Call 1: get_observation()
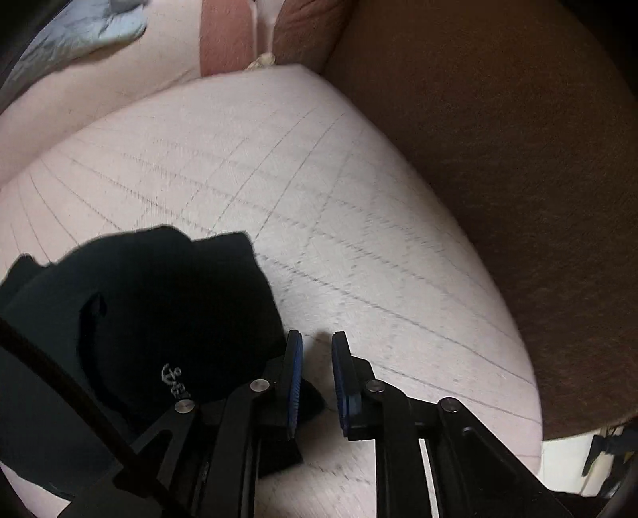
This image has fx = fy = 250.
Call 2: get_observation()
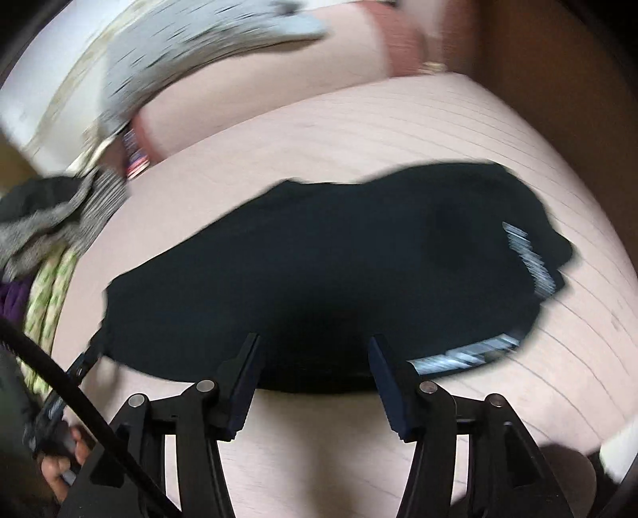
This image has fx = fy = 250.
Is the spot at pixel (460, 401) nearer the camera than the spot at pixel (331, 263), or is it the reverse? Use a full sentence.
Of the spot at pixel (331, 263) and the spot at pixel (460, 401), the one nearer the lens is the spot at pixel (460, 401).
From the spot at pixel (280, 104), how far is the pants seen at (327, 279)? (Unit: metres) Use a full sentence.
distance from the spot at pixel (280, 104) to the pants seen at (327, 279) is roughly 0.383 metres
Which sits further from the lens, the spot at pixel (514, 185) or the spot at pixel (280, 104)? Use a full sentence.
Between the spot at pixel (280, 104) and the spot at pixel (514, 185), the one lying at greater depth is the spot at pixel (280, 104).
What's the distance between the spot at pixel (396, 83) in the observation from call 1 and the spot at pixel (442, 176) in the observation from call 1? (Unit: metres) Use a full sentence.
The straight-line distance between the spot at pixel (396, 83) in the observation from call 1 and the spot at pixel (442, 176) in the observation from call 1 is 0.174 metres.
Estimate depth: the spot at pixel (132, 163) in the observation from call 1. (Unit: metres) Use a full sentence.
The scene depth at the spot at pixel (132, 163) in the observation from call 1 is 0.142 metres.
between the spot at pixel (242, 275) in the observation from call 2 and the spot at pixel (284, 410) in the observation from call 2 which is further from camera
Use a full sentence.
Looking at the spot at pixel (242, 275) in the observation from call 2 and the spot at pixel (284, 410) in the observation from call 2, the one further back is the spot at pixel (242, 275) in the observation from call 2.
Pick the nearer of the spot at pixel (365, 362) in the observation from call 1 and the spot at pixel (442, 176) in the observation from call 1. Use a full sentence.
Between the spot at pixel (365, 362) in the observation from call 1 and the spot at pixel (442, 176) in the observation from call 1, the one more in the foreground is the spot at pixel (365, 362) in the observation from call 1.
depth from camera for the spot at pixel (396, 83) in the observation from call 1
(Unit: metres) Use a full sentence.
Along the camera's viewing axis, the spot at pixel (396, 83) in the observation from call 1 is 0.254 metres out.
